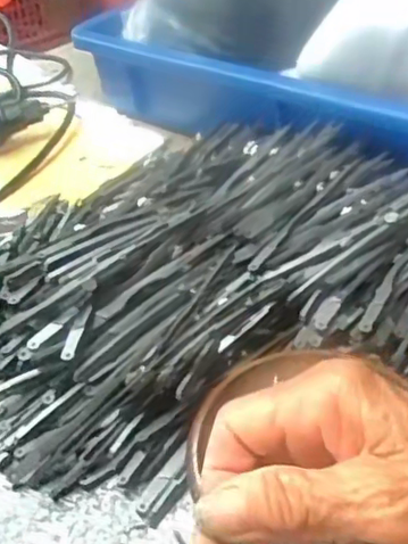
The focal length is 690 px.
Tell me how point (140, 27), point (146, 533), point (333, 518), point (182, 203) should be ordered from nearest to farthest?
point (333, 518), point (146, 533), point (182, 203), point (140, 27)

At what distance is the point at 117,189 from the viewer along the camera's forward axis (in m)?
0.504

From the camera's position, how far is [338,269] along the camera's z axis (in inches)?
14.87

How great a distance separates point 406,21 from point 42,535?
1.129ft

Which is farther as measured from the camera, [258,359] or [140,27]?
[140,27]

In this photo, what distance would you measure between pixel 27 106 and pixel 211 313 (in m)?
0.293

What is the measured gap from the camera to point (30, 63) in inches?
27.68

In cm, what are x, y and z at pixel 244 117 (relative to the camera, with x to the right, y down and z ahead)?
(2.9, -11.0, 48.6)

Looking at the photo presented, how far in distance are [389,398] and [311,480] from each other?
36 mm

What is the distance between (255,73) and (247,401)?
0.289m

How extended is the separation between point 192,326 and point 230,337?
2.0cm

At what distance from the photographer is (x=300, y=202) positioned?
15.85 inches

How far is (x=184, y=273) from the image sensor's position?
0.373 meters

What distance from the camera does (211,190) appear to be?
0.413m

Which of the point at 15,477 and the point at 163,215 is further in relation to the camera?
the point at 163,215

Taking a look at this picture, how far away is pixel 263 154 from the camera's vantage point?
0.435 m

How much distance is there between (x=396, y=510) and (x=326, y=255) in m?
0.194

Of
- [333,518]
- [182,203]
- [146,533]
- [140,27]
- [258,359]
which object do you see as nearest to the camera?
[333,518]

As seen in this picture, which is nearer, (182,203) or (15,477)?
(15,477)

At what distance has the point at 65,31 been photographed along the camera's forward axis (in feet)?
3.306

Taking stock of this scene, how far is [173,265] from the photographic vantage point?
373 mm

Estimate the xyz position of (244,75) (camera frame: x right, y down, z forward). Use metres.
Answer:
(0.028, -0.135, 0.471)

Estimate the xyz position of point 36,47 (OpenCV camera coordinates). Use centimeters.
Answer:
(-25.3, -34.0, 101.7)
